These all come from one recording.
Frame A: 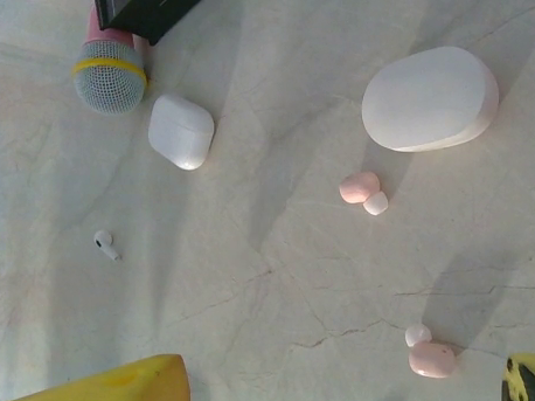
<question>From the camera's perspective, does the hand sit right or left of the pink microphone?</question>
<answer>Right</answer>
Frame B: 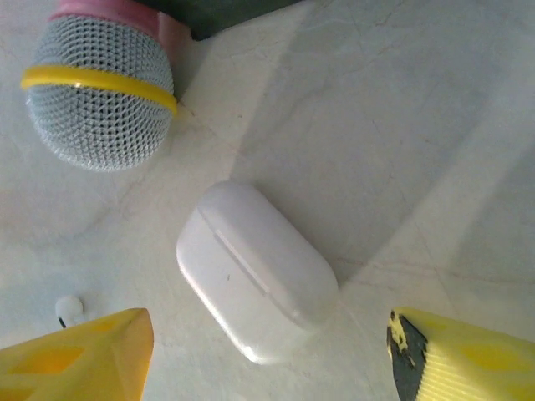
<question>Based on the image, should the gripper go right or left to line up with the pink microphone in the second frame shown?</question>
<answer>Left</answer>
